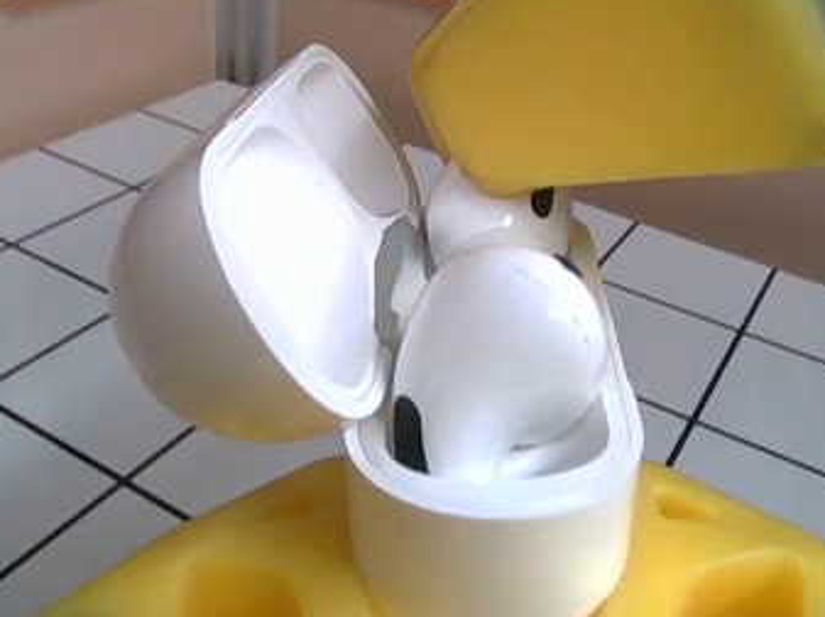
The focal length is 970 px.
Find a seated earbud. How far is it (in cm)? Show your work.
Location: (503, 361)
Endpoints: (395, 362), (605, 362)
Size in the image = 605 - 395 = 210 px
Actual size ≈ 1.5 cm
Distance from the camera = focal length · actual size / size in the image = 970 · 1.5 / 210 = 6.9 cm
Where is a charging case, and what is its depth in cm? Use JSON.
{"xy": [272, 277], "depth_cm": 6.2}
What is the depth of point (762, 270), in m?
0.655
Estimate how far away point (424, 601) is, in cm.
6.4
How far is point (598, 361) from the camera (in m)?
0.067
